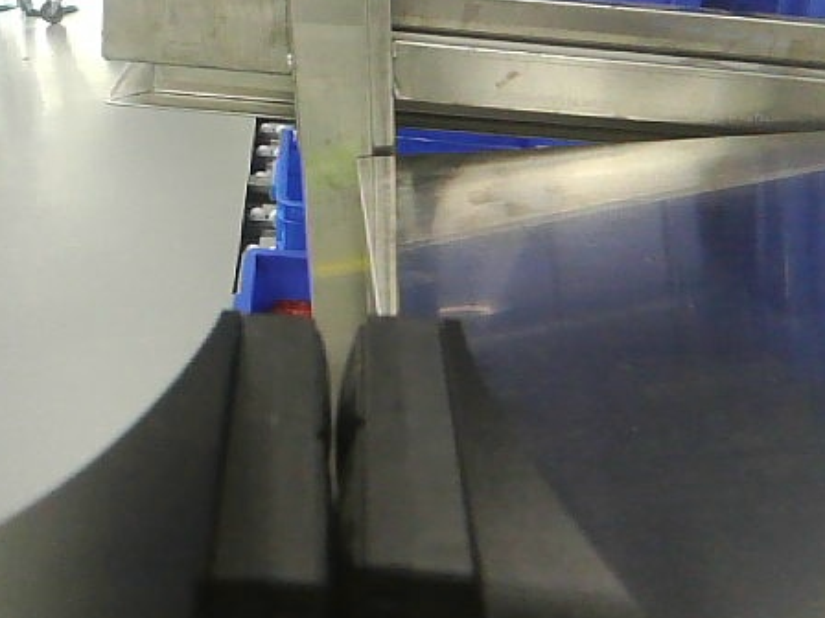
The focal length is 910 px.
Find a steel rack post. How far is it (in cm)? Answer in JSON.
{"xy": [332, 54], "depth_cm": 57.2}
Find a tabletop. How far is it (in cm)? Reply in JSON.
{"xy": [700, 387], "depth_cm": 33.7}
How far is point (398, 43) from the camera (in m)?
0.59
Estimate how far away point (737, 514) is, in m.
0.28
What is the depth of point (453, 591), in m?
0.07
